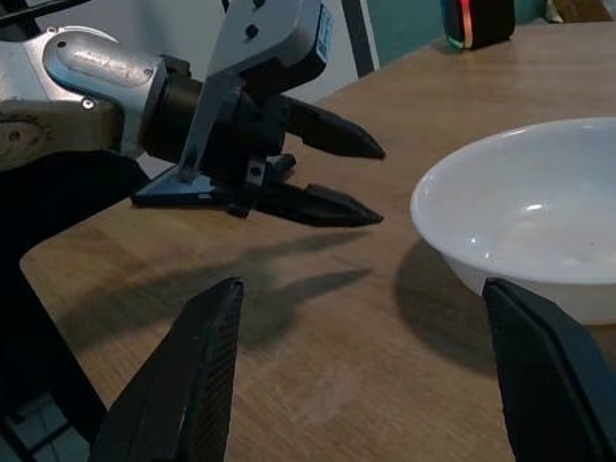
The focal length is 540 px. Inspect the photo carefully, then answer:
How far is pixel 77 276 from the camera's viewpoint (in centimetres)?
41.8

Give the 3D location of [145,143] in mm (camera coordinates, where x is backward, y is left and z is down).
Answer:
(-271, 83, -44)

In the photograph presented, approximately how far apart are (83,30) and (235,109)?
86mm

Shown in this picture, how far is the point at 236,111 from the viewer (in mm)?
258

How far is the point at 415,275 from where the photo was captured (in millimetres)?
299

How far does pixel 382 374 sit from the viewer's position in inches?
9.53

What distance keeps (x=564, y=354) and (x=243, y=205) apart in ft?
0.689

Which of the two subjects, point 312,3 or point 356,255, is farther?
point 356,255

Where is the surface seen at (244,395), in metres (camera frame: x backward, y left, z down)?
(-0.254, 0.030, 0.078)

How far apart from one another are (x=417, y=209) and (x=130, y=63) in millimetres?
159

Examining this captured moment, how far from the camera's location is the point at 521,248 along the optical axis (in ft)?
0.944

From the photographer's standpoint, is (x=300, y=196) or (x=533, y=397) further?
(x=300, y=196)

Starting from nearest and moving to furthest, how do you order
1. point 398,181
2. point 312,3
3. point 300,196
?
point 312,3 → point 300,196 → point 398,181

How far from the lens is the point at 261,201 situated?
0.890 ft

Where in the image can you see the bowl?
(584, 217)

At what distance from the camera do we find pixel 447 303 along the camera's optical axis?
0.885 ft

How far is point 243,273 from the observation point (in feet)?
1.153
